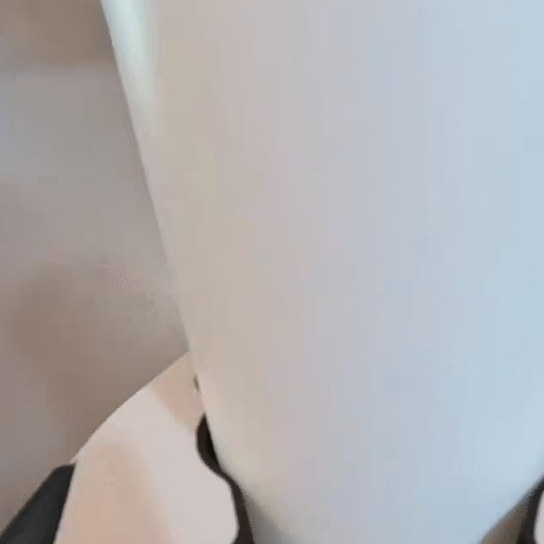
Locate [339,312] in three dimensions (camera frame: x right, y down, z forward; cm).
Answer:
(0.8, 0.5, 5.4)

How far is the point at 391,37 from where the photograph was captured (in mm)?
45

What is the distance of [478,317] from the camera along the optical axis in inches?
2.05

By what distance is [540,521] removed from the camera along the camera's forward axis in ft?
0.198

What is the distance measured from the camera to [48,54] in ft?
1.952

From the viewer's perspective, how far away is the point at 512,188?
4.8 centimetres

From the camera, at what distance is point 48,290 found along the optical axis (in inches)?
16.74

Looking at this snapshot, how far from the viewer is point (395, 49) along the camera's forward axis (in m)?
0.045

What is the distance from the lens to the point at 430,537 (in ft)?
0.208

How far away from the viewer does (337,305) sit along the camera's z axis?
54mm
